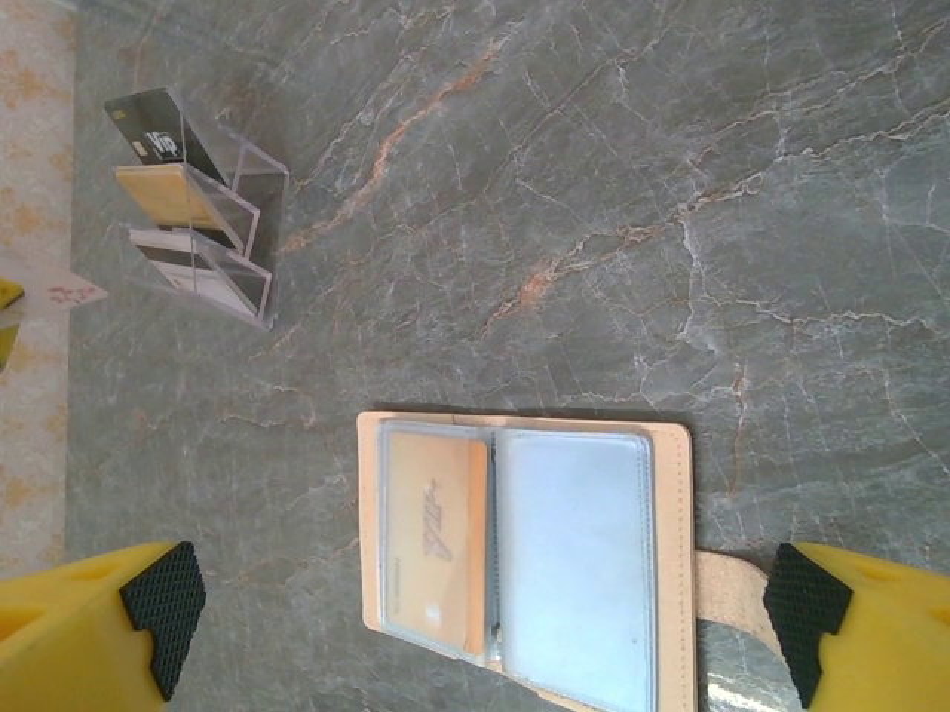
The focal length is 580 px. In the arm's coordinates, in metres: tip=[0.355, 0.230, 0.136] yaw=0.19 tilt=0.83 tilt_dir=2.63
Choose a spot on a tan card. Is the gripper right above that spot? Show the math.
Tan card: pixel (437, 488)
Where the gripper would land: (721, 474)
Gap right in the picture ~ -0.112 m
Gap up in the picture ~ -0.016 m
Picture right, in the arm's axes = (cos(yaw), sin(yaw)) = (cos(0.19), sin(0.19)) = (0.982, 0.189)
Picture up, in the arm's axes = (-sin(yaw), cos(yaw)) = (-0.189, 0.982)
Move = gap right * picture right + gap up * picture up = -0.112 * (0.982, 0.189) + (-0.016) * (-0.189, 0.982) = (-0.107, -0.037) m
Goal = tip + move = (0.355, 0.230) + (-0.107, -0.037) = (0.248, 0.193) m
Length of the move = sqrt((-0.107)**2 + (-0.037)**2) = 0.113 m
Lined up (within 0.02 m)? 0.113 >= 0.02, so no
